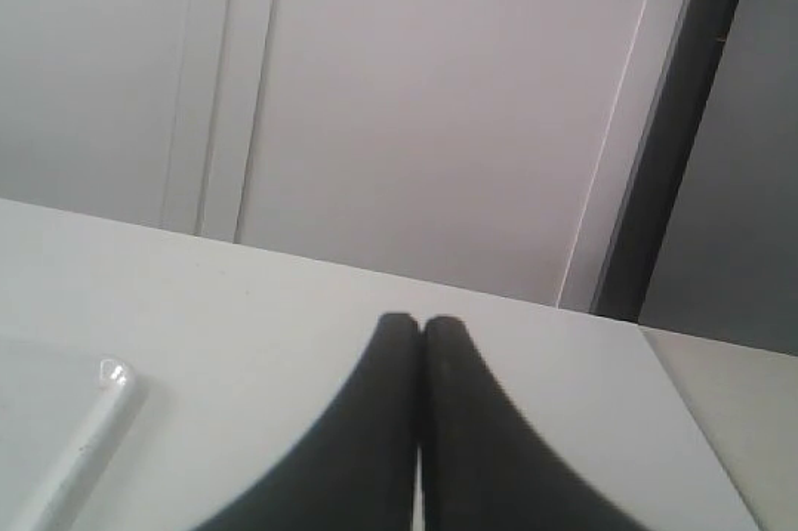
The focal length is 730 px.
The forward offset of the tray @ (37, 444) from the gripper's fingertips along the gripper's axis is 244 mm.
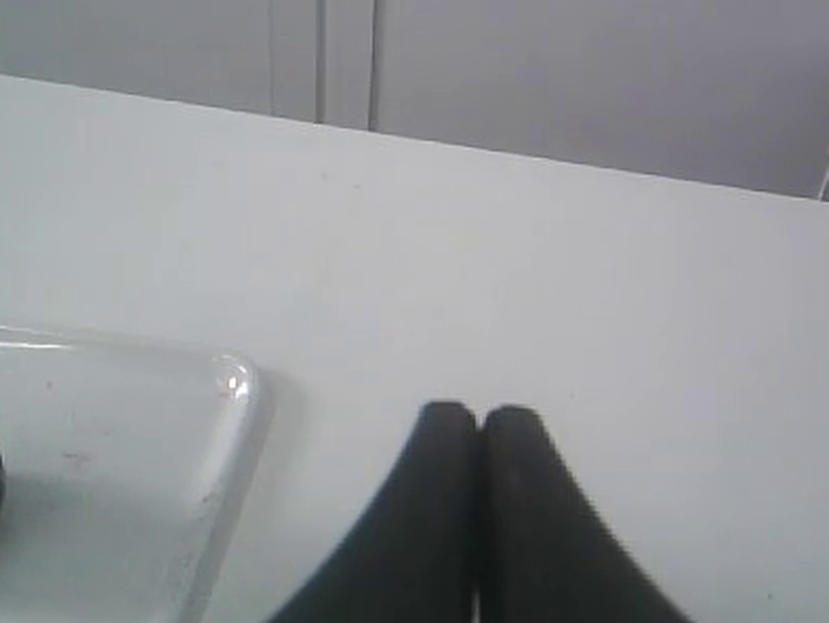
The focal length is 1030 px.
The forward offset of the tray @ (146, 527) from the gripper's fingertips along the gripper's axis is 289 mm.
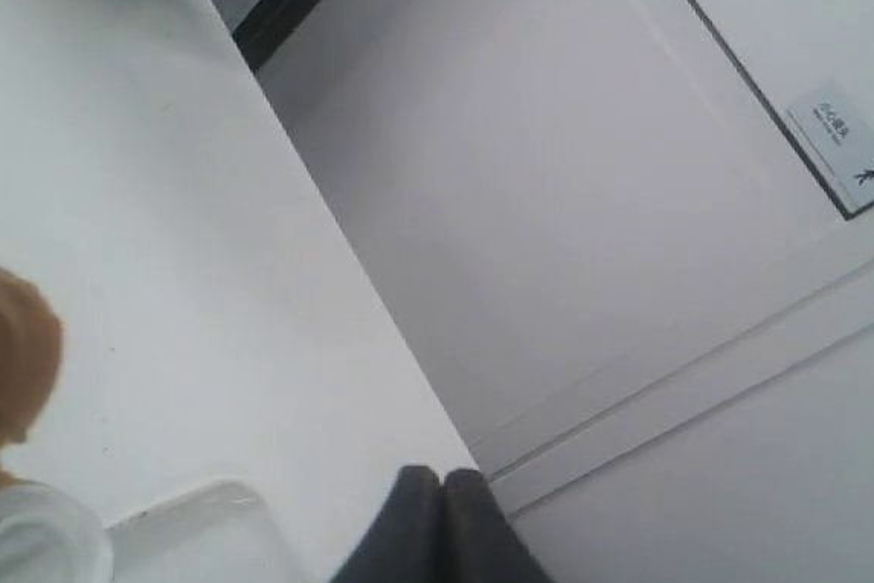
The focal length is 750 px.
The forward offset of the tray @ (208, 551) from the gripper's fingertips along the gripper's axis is 263 mm.
